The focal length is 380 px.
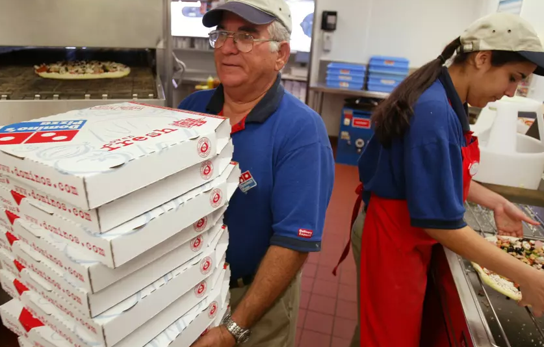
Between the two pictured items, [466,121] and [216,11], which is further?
[466,121]

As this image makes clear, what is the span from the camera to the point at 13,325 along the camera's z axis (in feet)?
2.76

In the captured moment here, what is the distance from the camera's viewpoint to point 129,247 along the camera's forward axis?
586 millimetres

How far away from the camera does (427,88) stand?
51.1 inches

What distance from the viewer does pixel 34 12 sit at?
1573mm

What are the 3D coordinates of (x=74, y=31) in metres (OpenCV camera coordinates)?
(-0.85, -0.61, 1.63)

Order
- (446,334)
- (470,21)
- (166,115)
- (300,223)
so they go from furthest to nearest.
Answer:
(470,21) > (446,334) > (300,223) > (166,115)

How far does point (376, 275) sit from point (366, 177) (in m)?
0.42

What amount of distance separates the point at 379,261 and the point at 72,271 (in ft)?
3.77

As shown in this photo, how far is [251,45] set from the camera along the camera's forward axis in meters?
1.05

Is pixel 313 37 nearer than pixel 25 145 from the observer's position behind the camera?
No

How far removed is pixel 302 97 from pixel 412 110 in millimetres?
4734

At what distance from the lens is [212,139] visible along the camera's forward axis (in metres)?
0.74

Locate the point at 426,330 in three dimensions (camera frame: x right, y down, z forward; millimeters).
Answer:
(643, 657, 1600)

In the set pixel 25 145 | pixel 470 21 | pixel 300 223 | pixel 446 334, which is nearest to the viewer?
pixel 25 145

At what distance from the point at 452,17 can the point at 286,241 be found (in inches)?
201

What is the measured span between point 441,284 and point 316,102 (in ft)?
15.1

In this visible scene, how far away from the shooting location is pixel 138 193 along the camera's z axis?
0.62 m

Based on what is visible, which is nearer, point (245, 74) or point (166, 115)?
point (166, 115)

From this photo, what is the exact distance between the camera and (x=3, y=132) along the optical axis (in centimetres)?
70

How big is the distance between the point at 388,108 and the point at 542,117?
0.87 metres

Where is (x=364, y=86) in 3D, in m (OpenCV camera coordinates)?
(1.22, -1.15, 5.06)

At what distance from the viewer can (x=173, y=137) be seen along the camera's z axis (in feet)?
2.23
